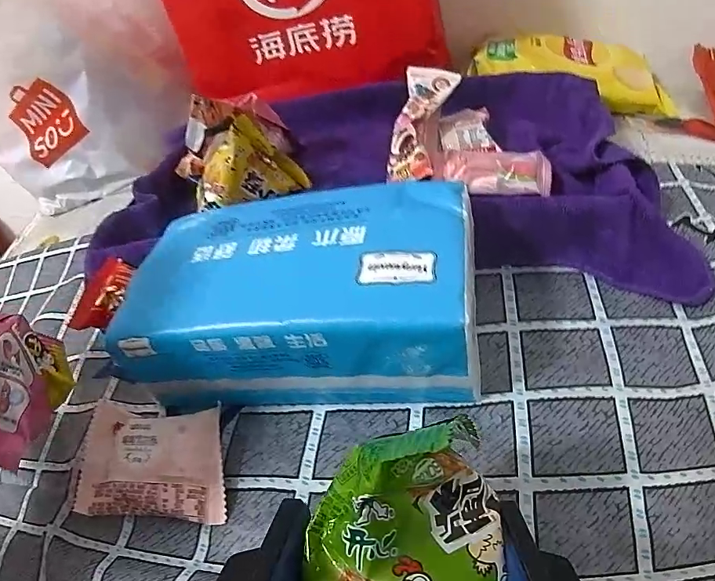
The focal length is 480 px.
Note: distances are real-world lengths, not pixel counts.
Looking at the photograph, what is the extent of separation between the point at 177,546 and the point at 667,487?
0.197m

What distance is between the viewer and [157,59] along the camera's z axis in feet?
1.388

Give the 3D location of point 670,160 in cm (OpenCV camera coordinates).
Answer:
(22.8, -11.0, 30.0)

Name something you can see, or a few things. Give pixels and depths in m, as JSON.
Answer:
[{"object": "blue tissue pack", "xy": [312, 295], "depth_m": 0.172}, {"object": "pale pink sachet", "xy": [147, 468], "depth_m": 0.183}]

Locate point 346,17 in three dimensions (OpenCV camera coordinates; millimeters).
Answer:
(-13, -231, 359)

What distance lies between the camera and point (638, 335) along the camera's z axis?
0.190m

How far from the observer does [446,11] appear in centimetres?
43.4

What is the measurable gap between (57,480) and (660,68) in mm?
633

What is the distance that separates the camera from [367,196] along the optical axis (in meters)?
0.206

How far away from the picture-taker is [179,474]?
0.181 metres

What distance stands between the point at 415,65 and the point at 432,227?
0.847 feet

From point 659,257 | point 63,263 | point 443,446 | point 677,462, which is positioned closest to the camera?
point 443,446

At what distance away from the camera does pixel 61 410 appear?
0.246m

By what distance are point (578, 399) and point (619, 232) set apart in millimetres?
88

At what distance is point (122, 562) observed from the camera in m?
0.163

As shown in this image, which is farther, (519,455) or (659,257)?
(659,257)

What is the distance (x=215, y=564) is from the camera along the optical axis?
16.0 cm

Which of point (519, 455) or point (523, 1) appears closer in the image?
point (519, 455)
